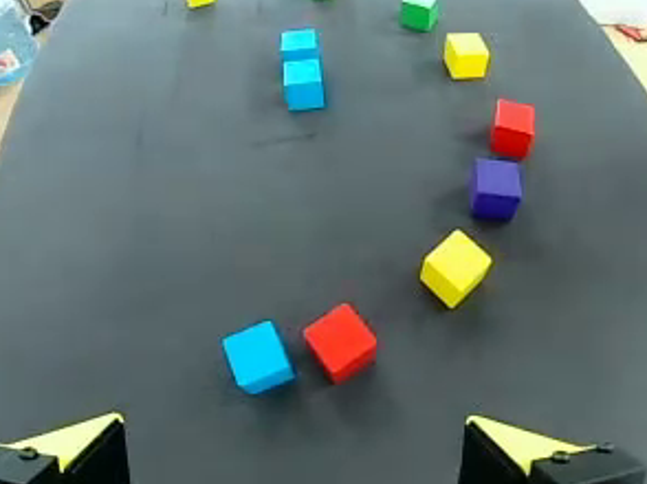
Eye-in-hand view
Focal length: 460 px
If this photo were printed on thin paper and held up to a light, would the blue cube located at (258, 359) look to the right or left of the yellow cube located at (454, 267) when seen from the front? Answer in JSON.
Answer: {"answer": "left"}
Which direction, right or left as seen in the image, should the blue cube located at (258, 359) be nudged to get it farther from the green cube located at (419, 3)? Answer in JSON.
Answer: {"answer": "left"}
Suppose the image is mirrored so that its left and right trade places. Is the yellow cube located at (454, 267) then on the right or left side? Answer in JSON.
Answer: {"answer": "left"}
